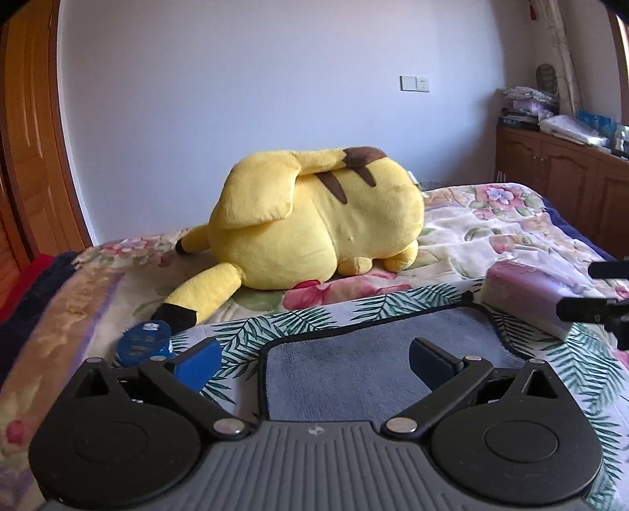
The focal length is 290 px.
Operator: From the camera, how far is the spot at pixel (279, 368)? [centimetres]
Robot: Roughly 30.0 centimetres from the viewpoint.
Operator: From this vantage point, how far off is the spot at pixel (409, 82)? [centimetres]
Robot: I'd say 122.9 centimetres.
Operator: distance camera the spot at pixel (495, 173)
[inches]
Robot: It's roughly 59.7 inches from the lens.
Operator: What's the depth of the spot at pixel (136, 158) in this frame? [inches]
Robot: Approximately 47.8 inches.
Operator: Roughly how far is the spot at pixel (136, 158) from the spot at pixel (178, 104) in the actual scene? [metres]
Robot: Looks like 0.353 metres.
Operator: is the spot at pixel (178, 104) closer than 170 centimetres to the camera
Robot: Yes
